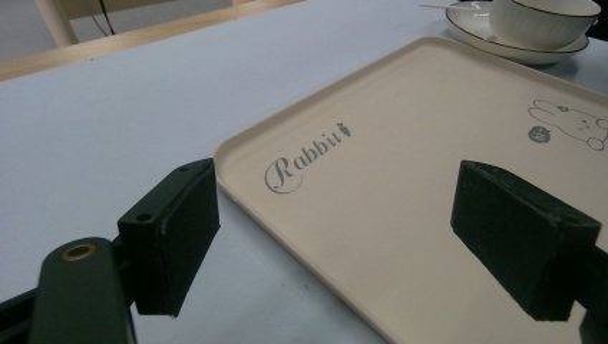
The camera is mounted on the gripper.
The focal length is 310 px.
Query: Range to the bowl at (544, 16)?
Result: That's 351 millimetres.
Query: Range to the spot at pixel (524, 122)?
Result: That's 311 millimetres.
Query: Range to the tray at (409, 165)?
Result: That's 258 millimetres.
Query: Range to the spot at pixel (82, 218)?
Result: That's 207 millimetres.
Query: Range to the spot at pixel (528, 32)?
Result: That's 369 millimetres.
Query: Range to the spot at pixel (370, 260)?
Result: That's 195 millimetres.
